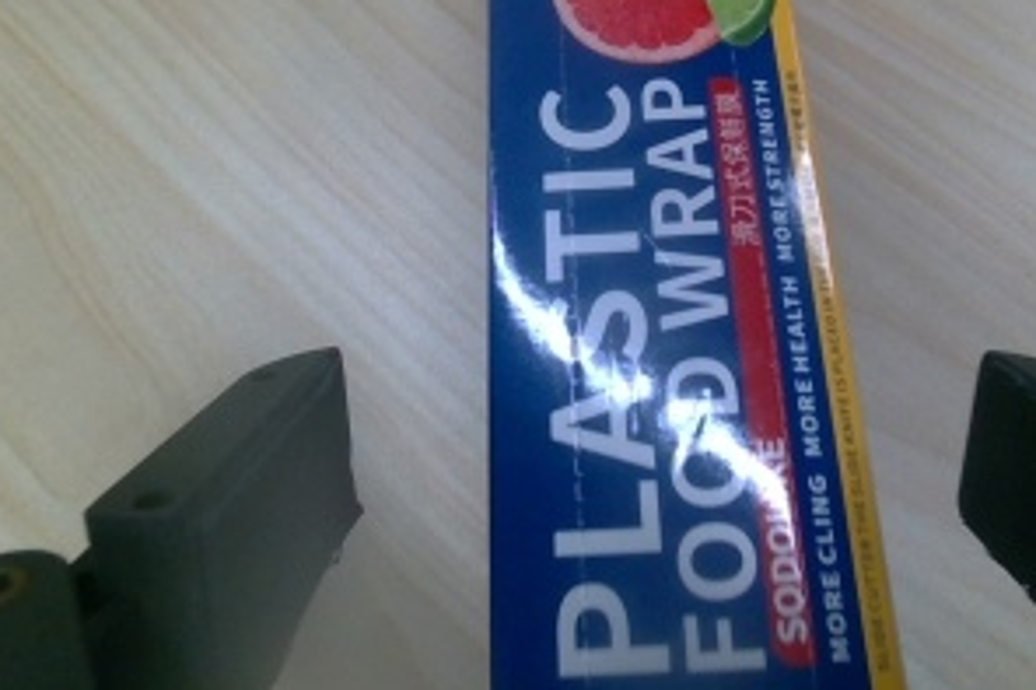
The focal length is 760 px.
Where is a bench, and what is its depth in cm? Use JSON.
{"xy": [110, 183], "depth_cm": 17.2}
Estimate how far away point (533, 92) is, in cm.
13.0
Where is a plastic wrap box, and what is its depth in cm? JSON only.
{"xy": [670, 359], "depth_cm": 11.3}
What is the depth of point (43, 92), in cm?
17.9
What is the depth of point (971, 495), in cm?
9.8
